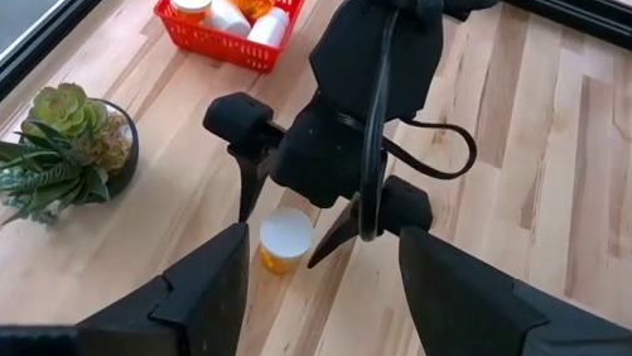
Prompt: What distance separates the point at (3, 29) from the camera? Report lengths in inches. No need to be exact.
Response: 57 in.

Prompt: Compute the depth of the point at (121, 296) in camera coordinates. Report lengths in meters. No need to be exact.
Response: 0.36 m.

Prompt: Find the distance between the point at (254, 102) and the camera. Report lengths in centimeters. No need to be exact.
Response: 33 cm.

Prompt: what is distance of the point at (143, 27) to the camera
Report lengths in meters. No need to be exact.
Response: 0.50 m.

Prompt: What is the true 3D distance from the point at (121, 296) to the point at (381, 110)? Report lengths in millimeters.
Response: 289 mm.

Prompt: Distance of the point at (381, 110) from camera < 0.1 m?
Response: No.

